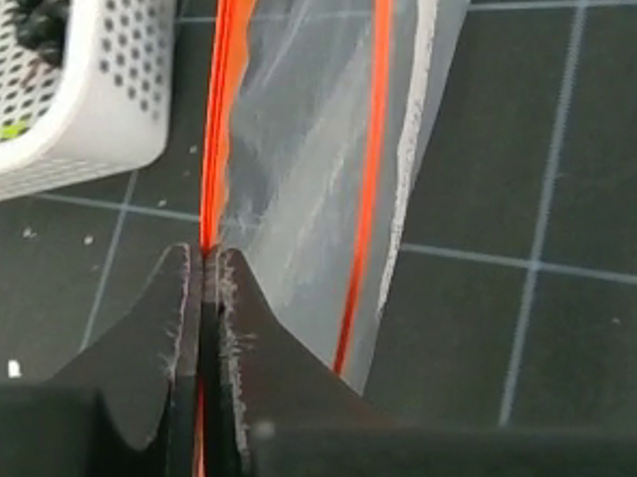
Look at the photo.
The photo places pixel x=281, y=361 at a depth of 9.6 centimeters.
The distance from the camera to pixel x=435, y=214 is 34.9 centimeters.
The distance from the camera to pixel x=87, y=450 is 3.7 centimeters.
From pixel x=16, y=238 to pixel x=87, y=450 it is 46.2 centimeters.
From the lens, pixel x=16, y=238 is about 47.0 centimeters away.
From the lens, pixel x=445, y=389 is about 32.9 centimeters away.
In camera coordinates, pixel x=201, y=342 has a depth of 10.2 centimeters.
Pixel x=318, y=374 sits 9.4 centimeters from the camera.
